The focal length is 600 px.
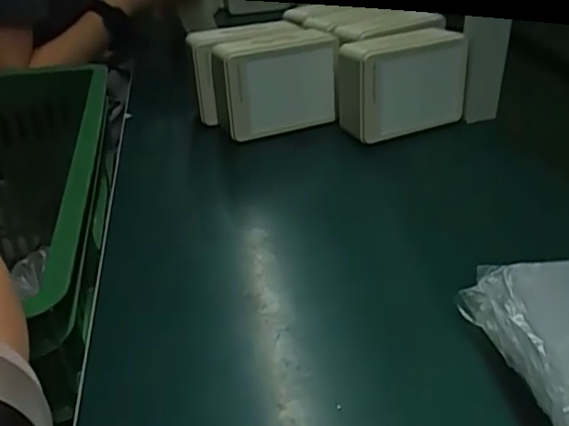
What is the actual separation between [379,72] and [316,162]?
0.432 ft

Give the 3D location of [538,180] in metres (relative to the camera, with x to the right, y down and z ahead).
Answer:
(0.335, -0.043, 0.791)

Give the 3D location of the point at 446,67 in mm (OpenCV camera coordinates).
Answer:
(169, -152, 627)

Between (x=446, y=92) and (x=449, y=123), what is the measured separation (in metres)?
0.04

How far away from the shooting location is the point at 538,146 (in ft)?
2.50

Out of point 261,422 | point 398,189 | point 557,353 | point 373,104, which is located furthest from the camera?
point 398,189

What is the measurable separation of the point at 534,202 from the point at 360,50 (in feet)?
1.20

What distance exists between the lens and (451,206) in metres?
0.75

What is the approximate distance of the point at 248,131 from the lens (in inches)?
28.26

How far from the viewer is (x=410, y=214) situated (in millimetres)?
717

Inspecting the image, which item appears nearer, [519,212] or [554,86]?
[554,86]

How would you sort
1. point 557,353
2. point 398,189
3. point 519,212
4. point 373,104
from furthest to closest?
point 519,212 > point 398,189 > point 373,104 > point 557,353

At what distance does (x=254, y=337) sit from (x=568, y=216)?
0.62 meters

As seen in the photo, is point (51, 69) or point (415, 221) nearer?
point (51, 69)

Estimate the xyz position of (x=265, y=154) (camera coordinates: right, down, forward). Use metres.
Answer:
(-0.022, -0.069, 0.710)

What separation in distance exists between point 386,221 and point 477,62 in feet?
0.67

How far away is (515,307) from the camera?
13.43 inches

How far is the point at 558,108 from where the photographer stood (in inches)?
29.30

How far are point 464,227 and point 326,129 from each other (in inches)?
9.49

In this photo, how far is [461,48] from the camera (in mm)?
625

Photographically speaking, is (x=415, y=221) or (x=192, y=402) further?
(x=415, y=221)

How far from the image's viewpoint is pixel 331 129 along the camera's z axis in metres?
0.66

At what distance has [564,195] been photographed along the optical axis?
83.0cm
